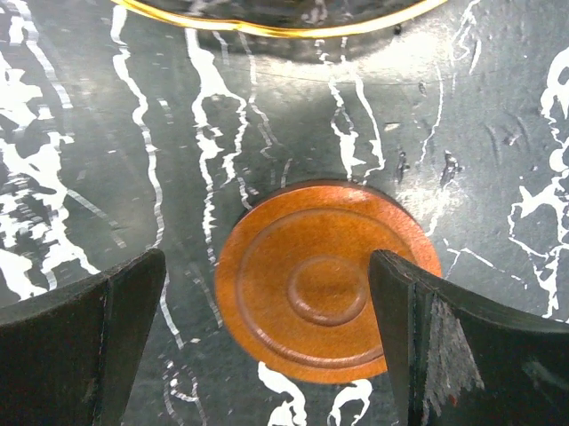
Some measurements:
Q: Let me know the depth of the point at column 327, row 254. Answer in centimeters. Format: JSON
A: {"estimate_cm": 16.2}
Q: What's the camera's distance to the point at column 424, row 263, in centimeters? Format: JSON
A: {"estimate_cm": 15.5}
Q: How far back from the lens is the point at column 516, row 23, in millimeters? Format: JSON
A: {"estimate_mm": 138}
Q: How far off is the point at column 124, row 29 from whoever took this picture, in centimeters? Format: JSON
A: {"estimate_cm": 15.3}
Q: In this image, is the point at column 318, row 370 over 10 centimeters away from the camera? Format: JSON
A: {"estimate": true}
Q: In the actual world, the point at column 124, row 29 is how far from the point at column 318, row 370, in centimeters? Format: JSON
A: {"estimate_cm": 18.9}
